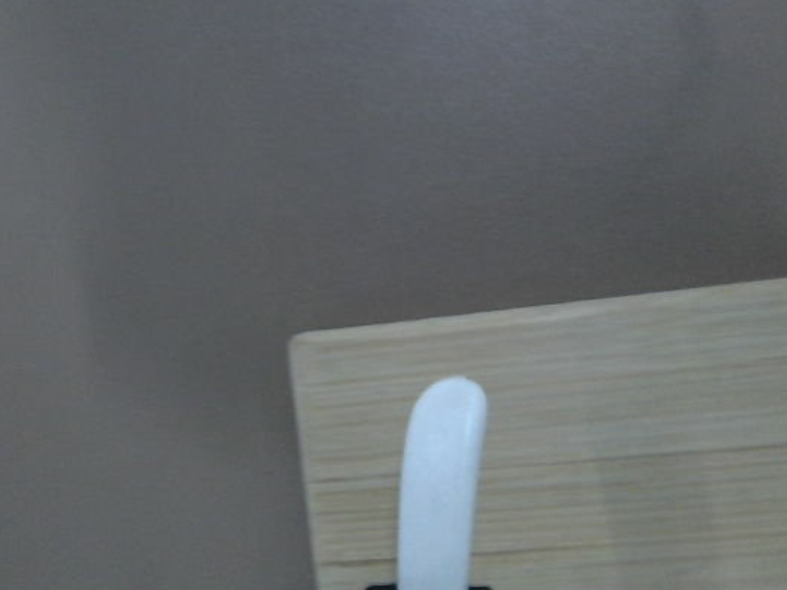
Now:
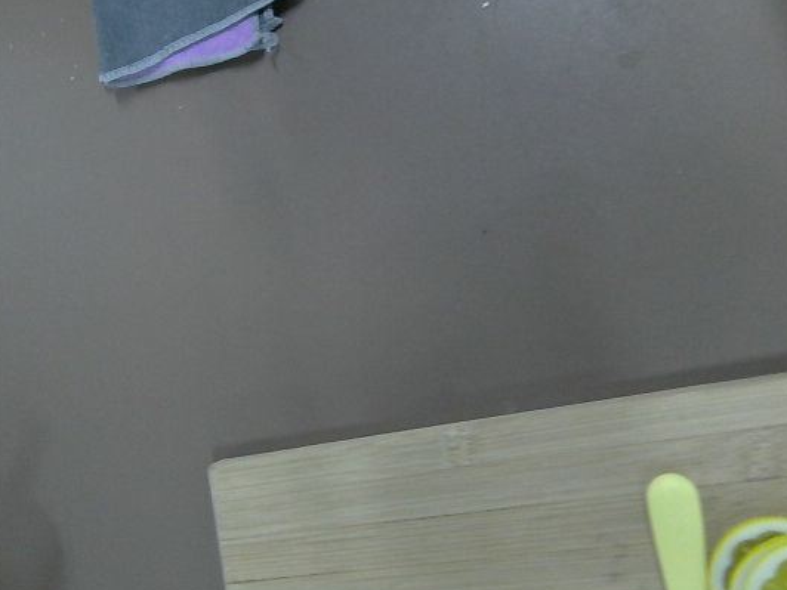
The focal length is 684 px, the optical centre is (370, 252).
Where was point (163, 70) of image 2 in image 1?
out of view
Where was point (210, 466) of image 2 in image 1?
[294, 340]
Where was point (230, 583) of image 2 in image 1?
[324, 560]
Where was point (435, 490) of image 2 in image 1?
[774, 395]
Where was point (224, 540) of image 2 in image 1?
[318, 481]
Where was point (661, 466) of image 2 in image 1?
out of view
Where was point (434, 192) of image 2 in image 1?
out of view
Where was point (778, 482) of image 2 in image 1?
out of view
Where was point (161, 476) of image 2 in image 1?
[178, 362]
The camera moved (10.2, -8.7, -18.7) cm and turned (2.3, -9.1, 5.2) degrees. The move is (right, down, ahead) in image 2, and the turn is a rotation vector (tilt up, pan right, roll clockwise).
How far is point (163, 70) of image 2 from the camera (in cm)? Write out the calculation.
Match in image 1: out of view, so can't triangulate
Depth by eye ~ 42.1 cm
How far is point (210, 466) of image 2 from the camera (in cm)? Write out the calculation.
Match in image 1: (294, 340)
Lens distortion: small
With the camera's turn undone = (294, 340) rotated by (-2.3, 9.1, -5.2) degrees = (412, 369)
Parallax in x = 412 - 210 = 202 px
Pixels from centre = 412 - 370 = 42 px
Depth = (focal length * move right - pixels from centre * move ahead) / parallax = (684 * 10.2 - 42 * (-18.7)) / 202 = (6976.8 - (-785.4)) / 202 = 7762.2 / 202 = 38.4 cm
